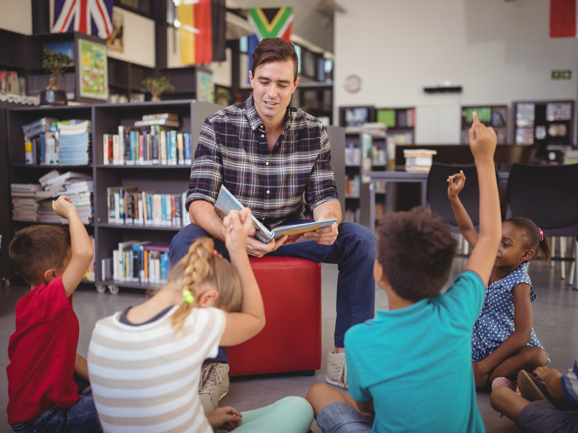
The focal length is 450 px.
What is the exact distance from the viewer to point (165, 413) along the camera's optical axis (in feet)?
2.90

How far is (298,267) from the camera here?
5.61 feet

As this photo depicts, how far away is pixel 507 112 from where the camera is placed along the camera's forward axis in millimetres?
7961

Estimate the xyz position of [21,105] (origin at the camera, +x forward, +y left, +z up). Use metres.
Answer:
(3.52, 2.10, 0.87)

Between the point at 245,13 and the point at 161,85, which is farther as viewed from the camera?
the point at 245,13

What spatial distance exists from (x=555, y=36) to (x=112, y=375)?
27.1 feet

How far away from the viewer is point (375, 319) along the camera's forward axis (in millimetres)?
962

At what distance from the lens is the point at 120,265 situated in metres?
3.19

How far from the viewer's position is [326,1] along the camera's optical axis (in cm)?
786

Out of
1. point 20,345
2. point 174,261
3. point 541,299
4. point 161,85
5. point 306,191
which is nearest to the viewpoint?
point 20,345

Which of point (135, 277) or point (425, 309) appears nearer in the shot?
point (425, 309)

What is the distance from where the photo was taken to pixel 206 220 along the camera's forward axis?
5.53 ft

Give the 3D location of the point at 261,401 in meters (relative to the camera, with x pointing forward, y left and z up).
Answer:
(1.57, 0.09, -0.65)

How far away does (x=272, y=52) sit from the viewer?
1.81 metres

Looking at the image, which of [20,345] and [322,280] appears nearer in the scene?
[20,345]

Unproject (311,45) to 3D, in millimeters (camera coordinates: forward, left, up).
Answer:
(11094, -567, 4220)

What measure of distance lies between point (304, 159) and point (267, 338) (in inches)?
30.5

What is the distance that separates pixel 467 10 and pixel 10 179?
7.81 meters

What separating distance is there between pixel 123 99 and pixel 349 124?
13.6ft

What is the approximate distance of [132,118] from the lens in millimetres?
3309

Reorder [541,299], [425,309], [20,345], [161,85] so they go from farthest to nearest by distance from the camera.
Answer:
[161,85]
[541,299]
[20,345]
[425,309]

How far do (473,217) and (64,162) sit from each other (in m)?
2.95

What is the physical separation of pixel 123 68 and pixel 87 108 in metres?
4.51
